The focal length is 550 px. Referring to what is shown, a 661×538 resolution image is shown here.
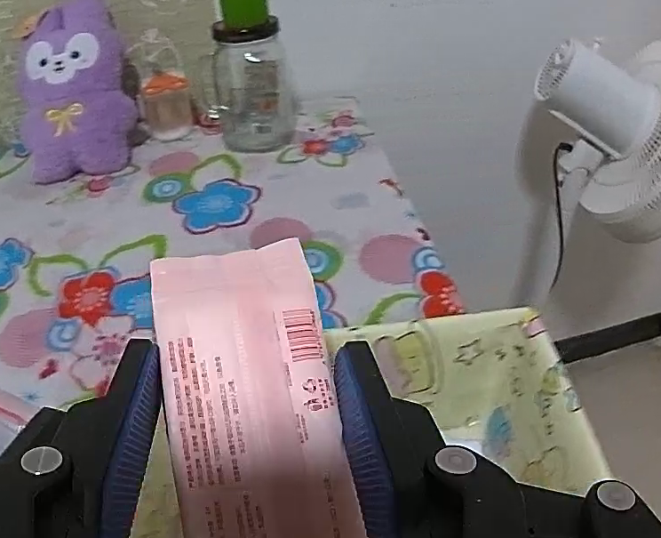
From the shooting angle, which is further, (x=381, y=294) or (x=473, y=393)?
(x=381, y=294)

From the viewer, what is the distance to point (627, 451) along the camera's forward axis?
105.7 centimetres

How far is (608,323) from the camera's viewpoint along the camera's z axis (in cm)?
116.5

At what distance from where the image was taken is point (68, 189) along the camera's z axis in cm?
54.4

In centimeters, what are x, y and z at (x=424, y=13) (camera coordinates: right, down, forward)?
(13.3, -33.0, 66.1)

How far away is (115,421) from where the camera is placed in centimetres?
8.7

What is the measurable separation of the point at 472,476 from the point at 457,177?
30.97 inches

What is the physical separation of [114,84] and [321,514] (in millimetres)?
567

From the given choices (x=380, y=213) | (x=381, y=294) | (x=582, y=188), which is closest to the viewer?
(x=381, y=294)

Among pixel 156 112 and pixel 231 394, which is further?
pixel 156 112

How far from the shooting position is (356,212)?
0.491 metres

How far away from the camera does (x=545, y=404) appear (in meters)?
0.223

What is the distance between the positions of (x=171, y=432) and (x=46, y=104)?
21.26 inches

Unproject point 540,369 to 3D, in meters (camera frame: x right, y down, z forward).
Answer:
(0.095, 0.046, 0.230)

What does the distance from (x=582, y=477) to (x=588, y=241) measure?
0.912m

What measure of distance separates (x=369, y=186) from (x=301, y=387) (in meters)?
0.423

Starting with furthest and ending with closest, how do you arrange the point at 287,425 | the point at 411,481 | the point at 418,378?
the point at 418,378 → the point at 287,425 → the point at 411,481

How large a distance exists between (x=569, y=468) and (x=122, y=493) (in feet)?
0.595

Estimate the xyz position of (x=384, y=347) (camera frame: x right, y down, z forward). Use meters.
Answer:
(0.025, 0.035, 0.247)

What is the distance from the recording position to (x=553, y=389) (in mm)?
219

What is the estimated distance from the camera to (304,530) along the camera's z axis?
0.107 meters

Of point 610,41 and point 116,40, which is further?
point 610,41

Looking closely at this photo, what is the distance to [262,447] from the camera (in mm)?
112
